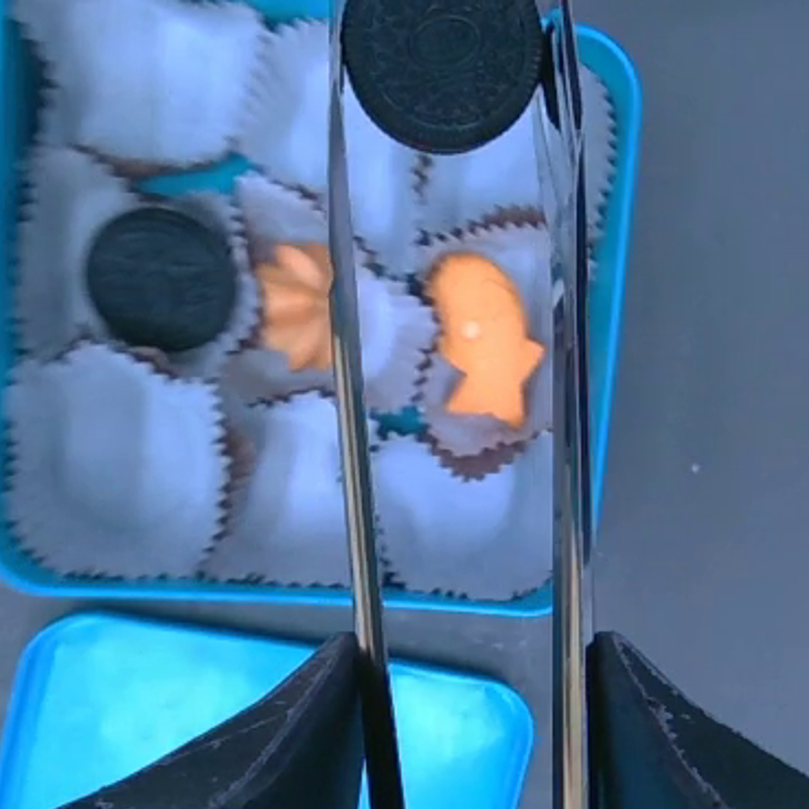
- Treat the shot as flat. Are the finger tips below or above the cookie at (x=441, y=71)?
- below
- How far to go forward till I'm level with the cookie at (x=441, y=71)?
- 5.7 centimeters
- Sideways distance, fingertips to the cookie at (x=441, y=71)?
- 0.5 centimeters to the left
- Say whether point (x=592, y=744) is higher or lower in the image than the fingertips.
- lower
